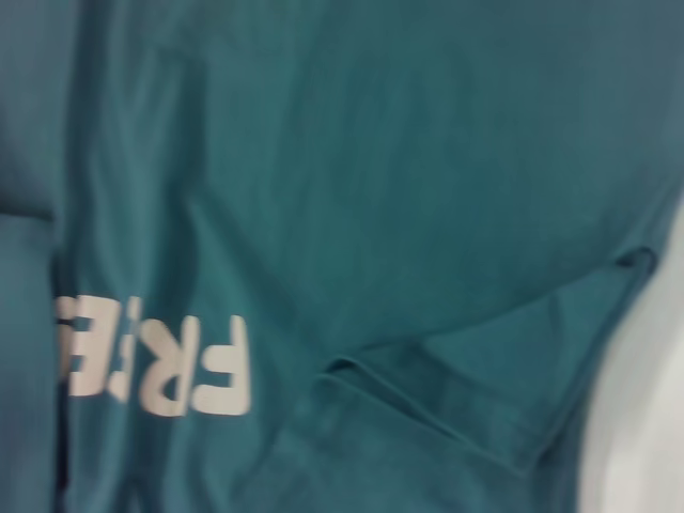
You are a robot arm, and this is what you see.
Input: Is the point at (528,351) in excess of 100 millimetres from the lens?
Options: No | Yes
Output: Yes
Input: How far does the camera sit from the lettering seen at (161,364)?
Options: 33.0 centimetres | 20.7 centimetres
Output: 33.0 centimetres
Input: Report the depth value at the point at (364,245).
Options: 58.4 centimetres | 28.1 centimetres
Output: 28.1 centimetres
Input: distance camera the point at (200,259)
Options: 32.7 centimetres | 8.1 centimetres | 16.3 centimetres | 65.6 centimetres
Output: 32.7 centimetres
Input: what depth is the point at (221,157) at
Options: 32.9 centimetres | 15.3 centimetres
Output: 32.9 centimetres
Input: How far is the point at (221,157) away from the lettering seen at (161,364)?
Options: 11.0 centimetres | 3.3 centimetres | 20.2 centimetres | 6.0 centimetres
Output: 11.0 centimetres
